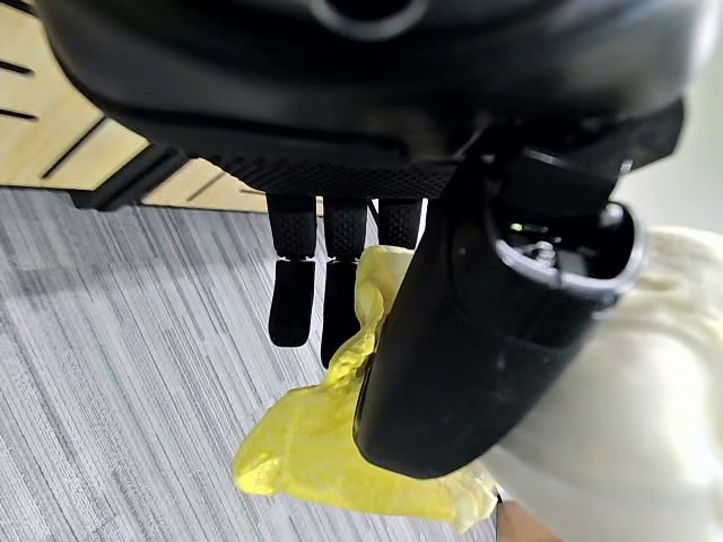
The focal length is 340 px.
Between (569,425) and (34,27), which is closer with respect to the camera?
(569,425)

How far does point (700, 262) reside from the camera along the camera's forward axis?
0.074 meters

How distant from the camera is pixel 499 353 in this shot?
0.060m

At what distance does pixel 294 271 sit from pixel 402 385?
0.093 meters

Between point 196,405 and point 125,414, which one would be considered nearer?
point 125,414

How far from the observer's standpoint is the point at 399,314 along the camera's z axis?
0.070 metres

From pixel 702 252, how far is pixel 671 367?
0.030 metres

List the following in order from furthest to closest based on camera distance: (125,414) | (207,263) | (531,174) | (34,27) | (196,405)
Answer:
(207,263), (196,405), (125,414), (34,27), (531,174)

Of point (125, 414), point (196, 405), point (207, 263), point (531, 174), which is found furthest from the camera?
point (207, 263)

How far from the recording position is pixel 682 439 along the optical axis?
0.061m

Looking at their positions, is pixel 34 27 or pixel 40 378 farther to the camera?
pixel 40 378

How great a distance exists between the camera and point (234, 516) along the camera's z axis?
32.19 inches

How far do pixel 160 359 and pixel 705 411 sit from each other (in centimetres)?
95.2

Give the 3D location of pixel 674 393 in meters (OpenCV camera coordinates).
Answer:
(0.054, 0.020, 0.063)

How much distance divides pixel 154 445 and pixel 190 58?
899 mm

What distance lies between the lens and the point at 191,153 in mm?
64

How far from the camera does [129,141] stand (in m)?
0.626

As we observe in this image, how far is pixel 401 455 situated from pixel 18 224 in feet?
3.035

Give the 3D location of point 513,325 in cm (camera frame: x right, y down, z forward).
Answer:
(2.2, 0.7, 5.7)

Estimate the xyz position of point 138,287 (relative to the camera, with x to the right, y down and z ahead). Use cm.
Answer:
(-57.7, 0.4, 82.2)

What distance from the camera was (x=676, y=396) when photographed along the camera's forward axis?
0.063 m

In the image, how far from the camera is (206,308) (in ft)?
3.169

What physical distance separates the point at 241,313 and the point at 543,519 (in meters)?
1.108
